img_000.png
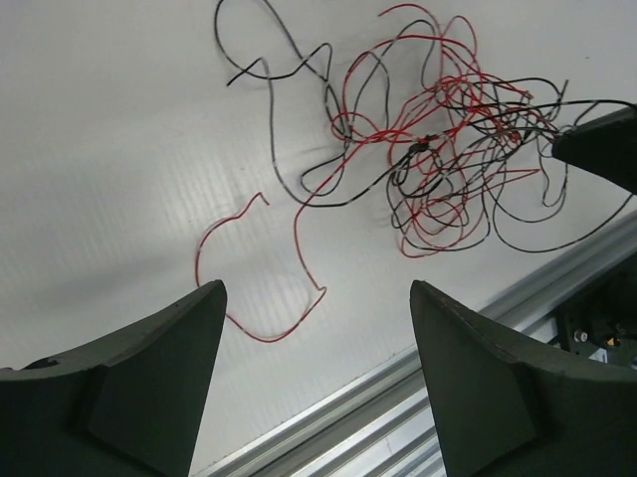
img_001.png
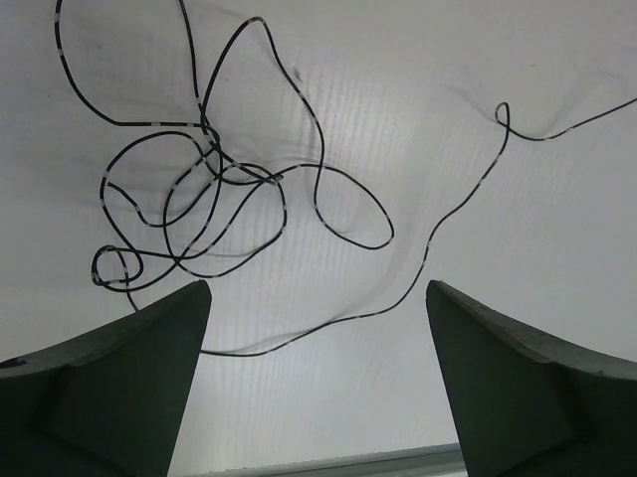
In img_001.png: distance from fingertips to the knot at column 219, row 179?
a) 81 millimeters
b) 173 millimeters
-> a)
